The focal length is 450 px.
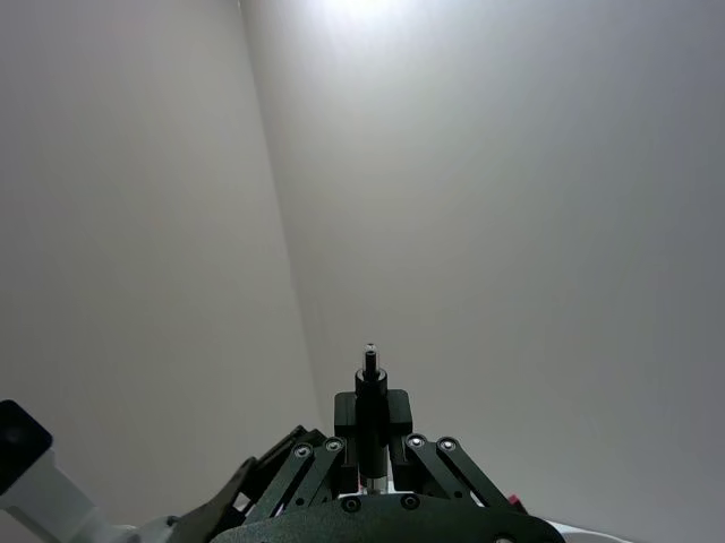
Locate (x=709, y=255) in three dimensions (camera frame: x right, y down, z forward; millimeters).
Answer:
(327, -16, 414)

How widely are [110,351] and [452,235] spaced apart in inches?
19.94

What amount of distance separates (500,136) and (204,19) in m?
0.615

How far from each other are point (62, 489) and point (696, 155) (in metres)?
0.569

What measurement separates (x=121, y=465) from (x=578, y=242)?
0.660m

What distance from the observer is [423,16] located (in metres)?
0.628

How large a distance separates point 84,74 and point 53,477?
59.1 cm

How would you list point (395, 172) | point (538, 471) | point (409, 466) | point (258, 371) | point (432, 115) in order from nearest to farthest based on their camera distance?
1. point (409, 466)
2. point (538, 471)
3. point (432, 115)
4. point (395, 172)
5. point (258, 371)

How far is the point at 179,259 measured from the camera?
28.57 inches

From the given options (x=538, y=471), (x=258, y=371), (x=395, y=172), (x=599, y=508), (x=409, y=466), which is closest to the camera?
(x=409, y=466)

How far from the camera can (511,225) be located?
0.569m

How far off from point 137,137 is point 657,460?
2.670 ft

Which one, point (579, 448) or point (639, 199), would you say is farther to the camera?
point (579, 448)

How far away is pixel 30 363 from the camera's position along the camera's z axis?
539mm

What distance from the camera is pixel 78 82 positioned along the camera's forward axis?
628mm

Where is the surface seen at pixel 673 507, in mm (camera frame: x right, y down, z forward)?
(329, 248, 465)

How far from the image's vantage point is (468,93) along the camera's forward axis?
1.938ft

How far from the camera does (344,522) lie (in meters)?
0.102

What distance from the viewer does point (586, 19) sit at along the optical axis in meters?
0.473

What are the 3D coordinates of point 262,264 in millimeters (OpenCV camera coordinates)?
(-191, -15, 868)

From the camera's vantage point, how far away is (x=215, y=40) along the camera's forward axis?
33.07 inches

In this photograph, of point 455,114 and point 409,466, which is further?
point 455,114
